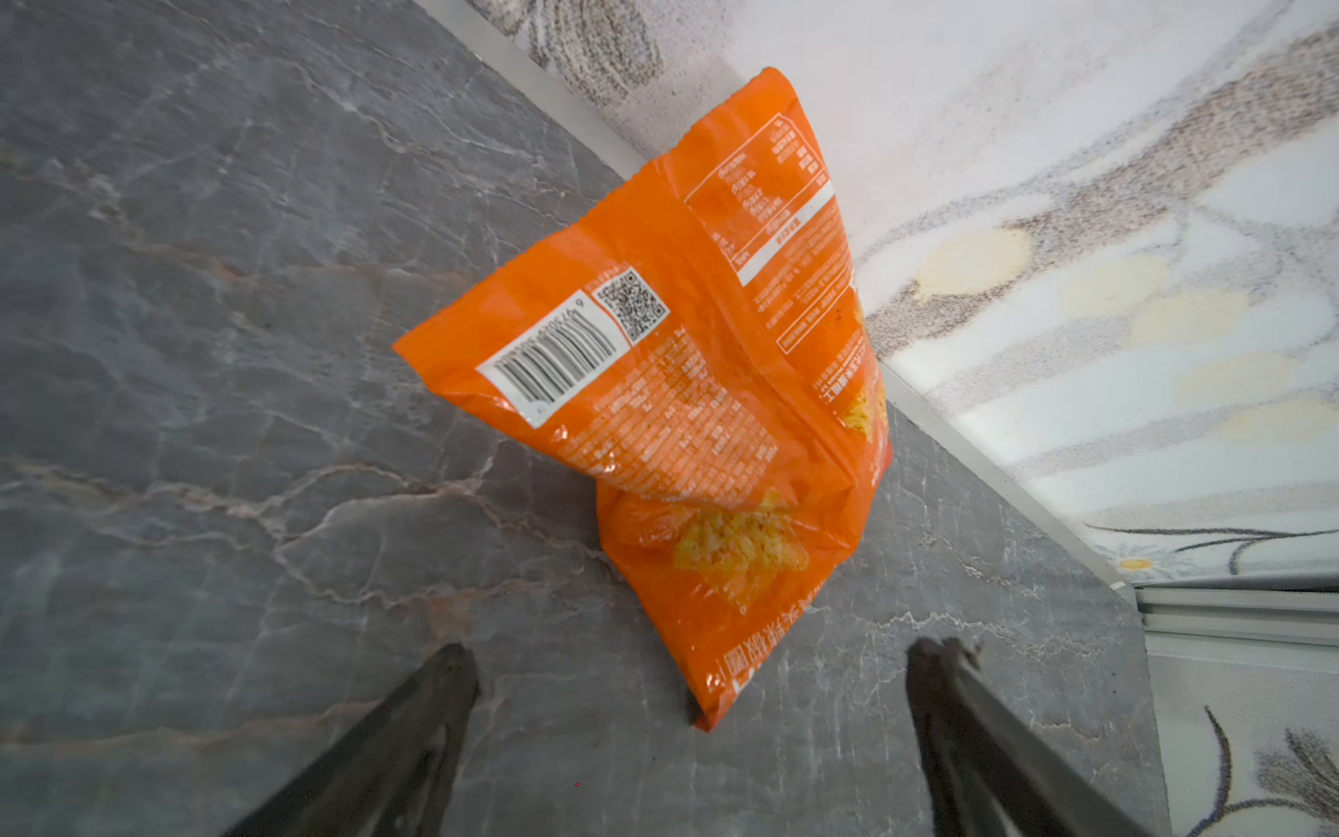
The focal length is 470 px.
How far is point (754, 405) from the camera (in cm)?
12.6
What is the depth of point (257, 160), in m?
0.112
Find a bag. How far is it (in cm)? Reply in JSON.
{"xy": [662, 347], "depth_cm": 11.7}
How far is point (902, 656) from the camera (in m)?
0.195
